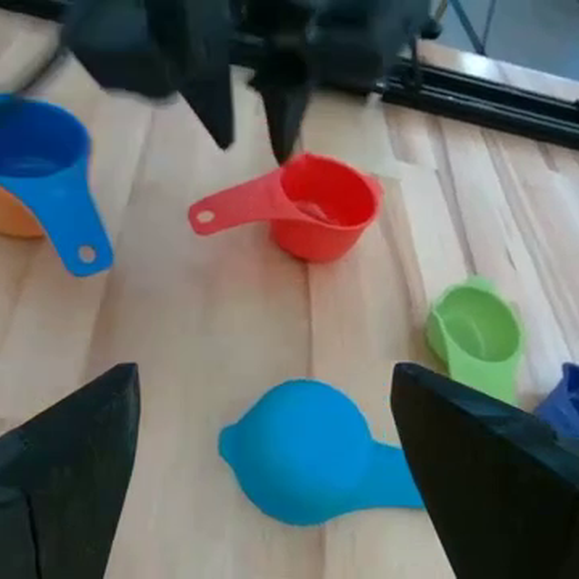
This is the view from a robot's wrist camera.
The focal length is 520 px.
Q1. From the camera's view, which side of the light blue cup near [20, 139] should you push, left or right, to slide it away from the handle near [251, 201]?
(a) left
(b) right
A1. (b)

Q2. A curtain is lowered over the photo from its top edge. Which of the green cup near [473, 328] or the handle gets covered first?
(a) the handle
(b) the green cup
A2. (a)

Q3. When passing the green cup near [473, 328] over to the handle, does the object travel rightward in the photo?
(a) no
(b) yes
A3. (a)

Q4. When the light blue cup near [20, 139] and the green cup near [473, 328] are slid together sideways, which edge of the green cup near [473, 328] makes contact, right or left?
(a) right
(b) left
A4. (b)

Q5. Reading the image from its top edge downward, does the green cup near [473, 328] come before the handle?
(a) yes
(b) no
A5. (b)

